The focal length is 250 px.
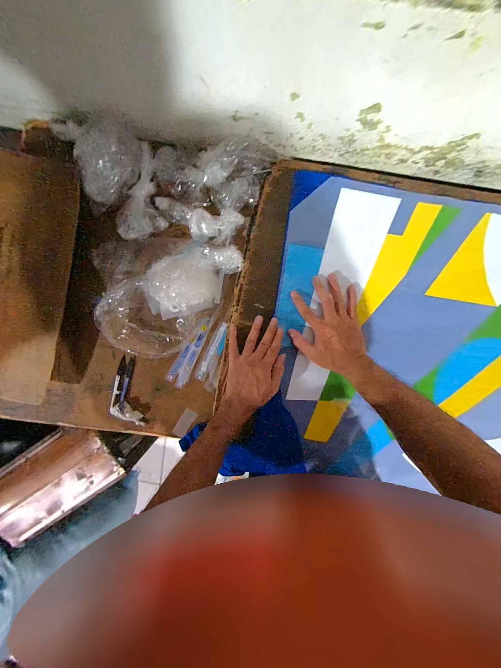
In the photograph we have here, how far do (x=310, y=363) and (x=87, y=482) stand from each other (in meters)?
0.806

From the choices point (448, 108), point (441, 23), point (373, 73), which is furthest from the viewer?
point (448, 108)

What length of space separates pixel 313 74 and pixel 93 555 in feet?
2.333

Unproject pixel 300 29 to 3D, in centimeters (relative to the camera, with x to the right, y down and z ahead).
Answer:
(5.6, -34.2, 27.6)

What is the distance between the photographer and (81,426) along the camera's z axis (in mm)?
520

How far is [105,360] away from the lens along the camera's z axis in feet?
1.697

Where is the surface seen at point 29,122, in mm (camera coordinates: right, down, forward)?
(-439, -420, 486)

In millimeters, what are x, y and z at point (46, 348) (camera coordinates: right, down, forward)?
(-385, 27, 462)

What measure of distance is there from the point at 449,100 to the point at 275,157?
269 mm

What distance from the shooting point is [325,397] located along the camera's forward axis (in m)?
0.485

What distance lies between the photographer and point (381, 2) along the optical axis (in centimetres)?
24.1

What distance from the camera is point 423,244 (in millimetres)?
467

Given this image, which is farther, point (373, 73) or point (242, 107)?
point (242, 107)

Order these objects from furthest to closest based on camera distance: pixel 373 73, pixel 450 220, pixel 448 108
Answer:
pixel 450 220
pixel 448 108
pixel 373 73

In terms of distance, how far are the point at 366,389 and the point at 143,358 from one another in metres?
0.429

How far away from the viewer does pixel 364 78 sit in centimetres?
31.7

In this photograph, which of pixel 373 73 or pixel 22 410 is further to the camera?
pixel 22 410

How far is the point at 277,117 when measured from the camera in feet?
1.294

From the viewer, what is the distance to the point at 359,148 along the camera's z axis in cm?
43.5

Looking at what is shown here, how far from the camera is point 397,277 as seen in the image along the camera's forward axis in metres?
0.476

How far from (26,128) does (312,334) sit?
27.57 inches

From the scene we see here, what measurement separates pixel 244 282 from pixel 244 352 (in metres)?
0.140
